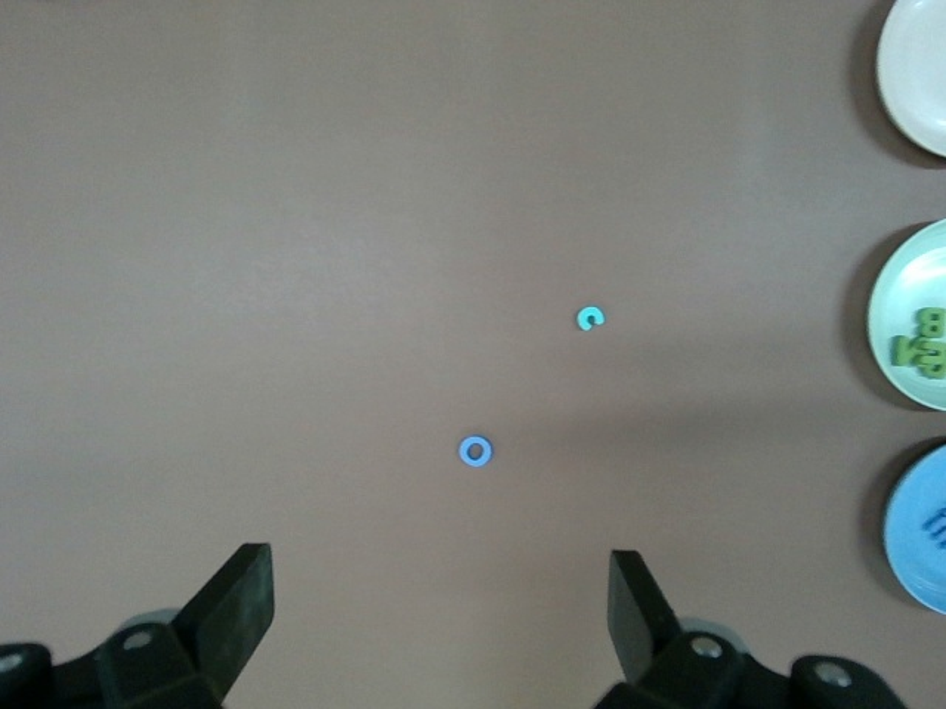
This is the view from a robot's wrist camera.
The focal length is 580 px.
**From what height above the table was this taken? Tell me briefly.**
The camera is 60 cm above the table.

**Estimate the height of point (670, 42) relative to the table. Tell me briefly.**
Point (670, 42) is 0 cm above the table.

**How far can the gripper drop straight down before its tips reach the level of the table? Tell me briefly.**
The fingertips are 44 cm off the table.

